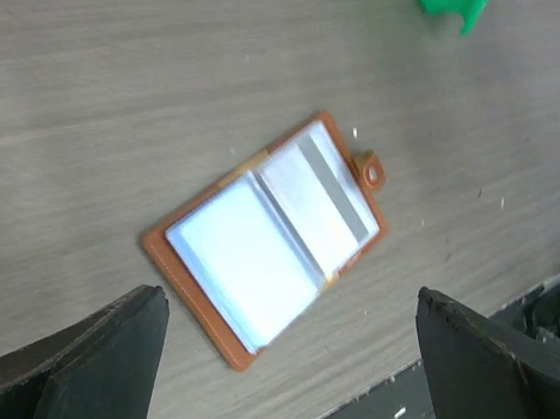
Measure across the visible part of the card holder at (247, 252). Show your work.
Actual size: about 10.0 cm
Edges: (235, 169), (324, 289)
Size in pixels = sqrt((324 - 235)^2 + (289 - 169)^2) = 149 px
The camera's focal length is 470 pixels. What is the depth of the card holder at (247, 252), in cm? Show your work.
Distance from the camera = focal length * actual size / size in pixels = 470 * 10.0 / 149 = 31.5 cm
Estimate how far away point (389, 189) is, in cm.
36.5
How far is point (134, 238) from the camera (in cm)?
26.1
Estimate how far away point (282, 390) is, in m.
0.313
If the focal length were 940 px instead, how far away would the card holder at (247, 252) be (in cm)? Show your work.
Distance from the camera = focal length * actual size / size in pixels = 940 * 10.0 / 149 = 63.1 cm
